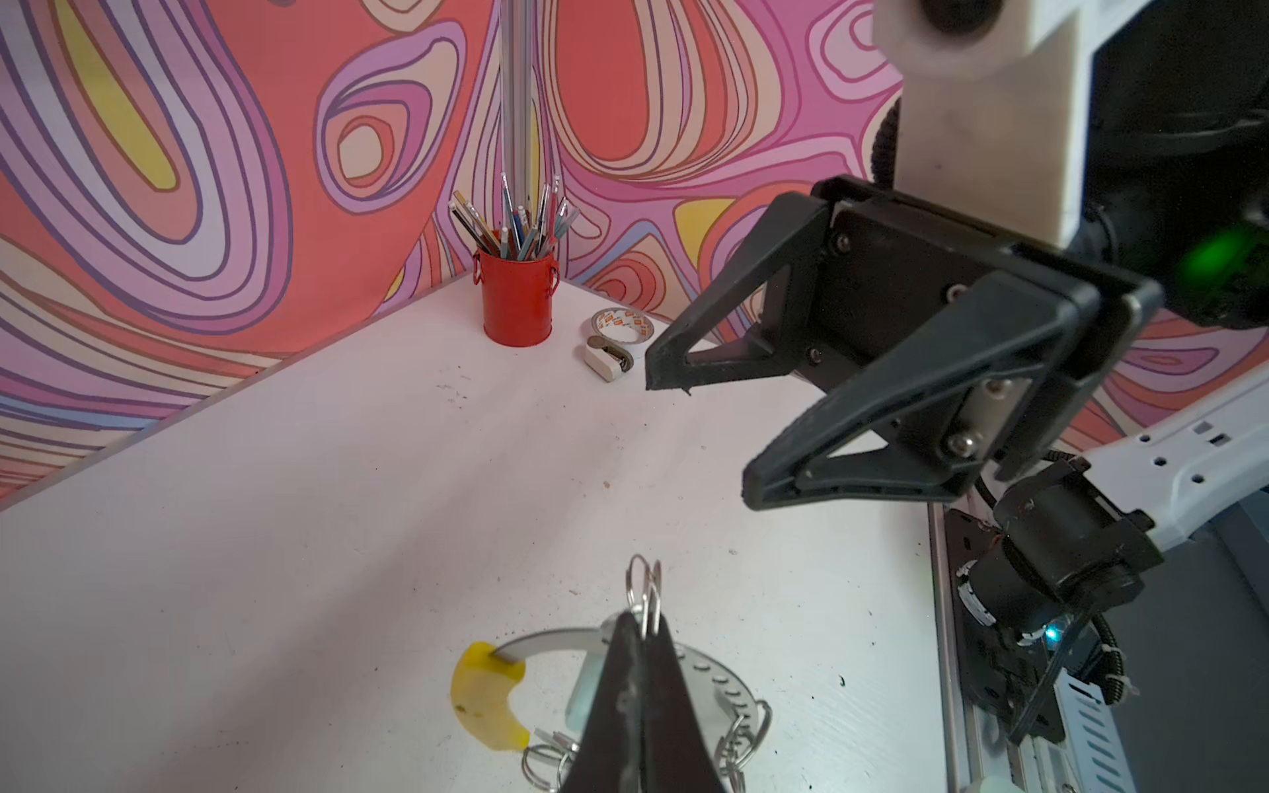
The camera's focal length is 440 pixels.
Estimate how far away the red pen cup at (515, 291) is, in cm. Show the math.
Actual size ≈ 11.0 cm
Opposite edges: (513, 346), (517, 261)
Apparent size = √((517 - 513)² + (346 - 261)²) = 85 px
Depth = focal length · actual size / apparent size = 440 · 11.0 / 85 = 56.9 cm
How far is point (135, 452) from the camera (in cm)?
39.7
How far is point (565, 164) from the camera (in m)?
0.73
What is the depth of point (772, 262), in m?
0.14
